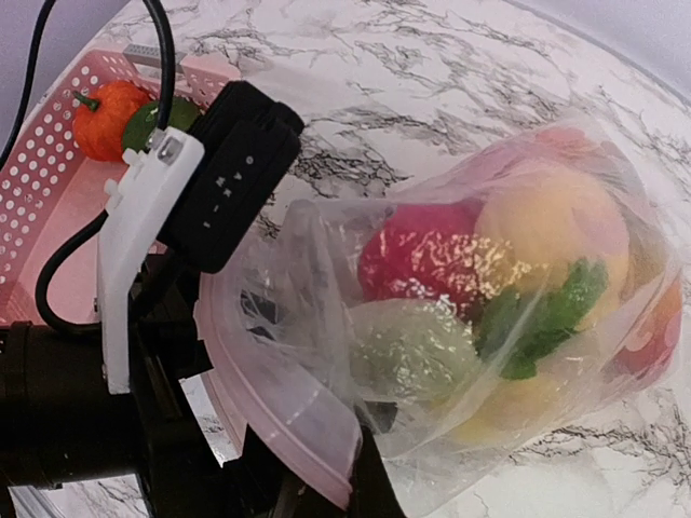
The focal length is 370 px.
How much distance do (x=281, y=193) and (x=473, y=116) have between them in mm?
176

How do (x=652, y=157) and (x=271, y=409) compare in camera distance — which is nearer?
(x=271, y=409)

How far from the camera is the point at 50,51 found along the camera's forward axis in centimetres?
38.2

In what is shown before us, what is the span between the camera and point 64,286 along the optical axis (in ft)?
0.931

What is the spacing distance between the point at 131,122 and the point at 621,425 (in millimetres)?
458

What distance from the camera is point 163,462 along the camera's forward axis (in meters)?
0.076

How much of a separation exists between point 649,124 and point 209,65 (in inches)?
16.24

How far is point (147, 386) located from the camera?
8.7 cm

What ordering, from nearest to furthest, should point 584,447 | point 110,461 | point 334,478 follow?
1. point 334,478
2. point 110,461
3. point 584,447

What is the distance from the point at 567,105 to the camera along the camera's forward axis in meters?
0.285

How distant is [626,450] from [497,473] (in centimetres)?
11.3

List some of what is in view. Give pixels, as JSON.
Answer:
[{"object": "fake food", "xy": [486, 281]}, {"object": "dark green leaf", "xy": [540, 317]}]

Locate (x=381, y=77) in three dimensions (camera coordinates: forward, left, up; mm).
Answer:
(311, -40, 163)

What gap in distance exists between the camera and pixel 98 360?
9.4 centimetres

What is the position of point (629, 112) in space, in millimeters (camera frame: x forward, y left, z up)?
(277, -297, 146)

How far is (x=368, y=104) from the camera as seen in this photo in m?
0.303

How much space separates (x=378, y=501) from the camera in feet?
0.197

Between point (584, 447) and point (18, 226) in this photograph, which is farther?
point (18, 226)
